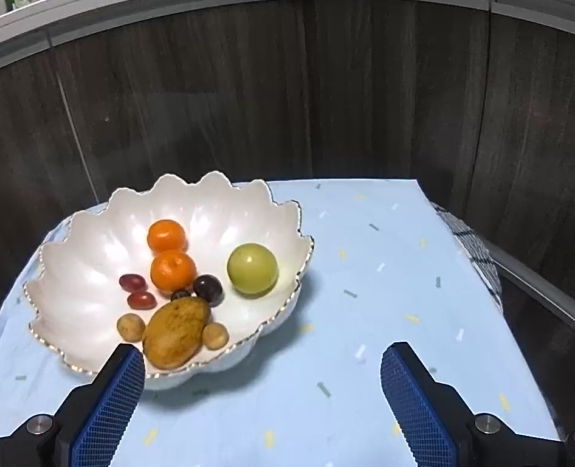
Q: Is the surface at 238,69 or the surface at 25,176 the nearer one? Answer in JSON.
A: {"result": "surface at 25,176"}
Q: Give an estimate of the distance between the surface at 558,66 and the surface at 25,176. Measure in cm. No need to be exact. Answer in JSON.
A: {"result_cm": 74}
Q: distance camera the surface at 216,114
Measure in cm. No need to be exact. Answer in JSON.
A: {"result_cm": 63}
